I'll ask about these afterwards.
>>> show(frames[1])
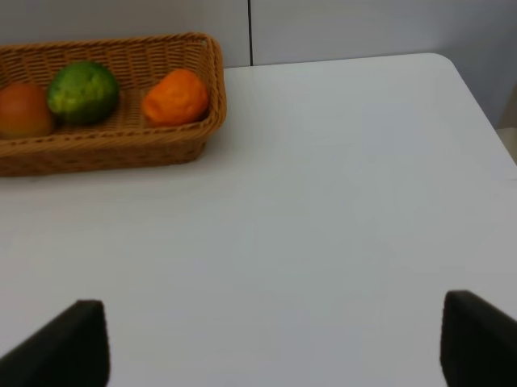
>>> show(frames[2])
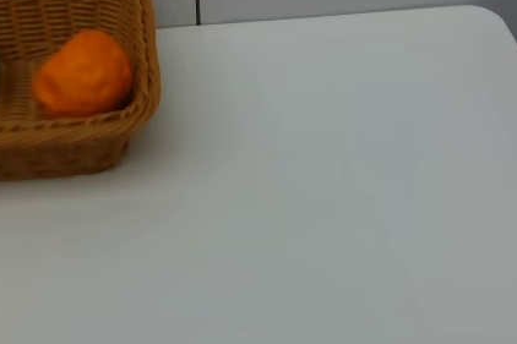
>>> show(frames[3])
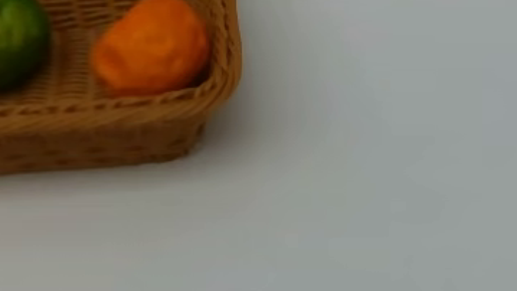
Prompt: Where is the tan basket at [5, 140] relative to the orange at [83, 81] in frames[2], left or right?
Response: left

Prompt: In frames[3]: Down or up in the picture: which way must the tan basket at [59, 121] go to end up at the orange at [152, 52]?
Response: up

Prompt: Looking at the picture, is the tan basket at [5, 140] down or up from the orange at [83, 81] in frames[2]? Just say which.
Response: down

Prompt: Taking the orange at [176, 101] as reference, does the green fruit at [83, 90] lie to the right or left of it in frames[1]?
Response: left

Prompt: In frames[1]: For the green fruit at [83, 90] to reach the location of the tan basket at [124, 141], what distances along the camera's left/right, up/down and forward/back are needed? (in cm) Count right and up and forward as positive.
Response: 6.4, -6.5, -6.6

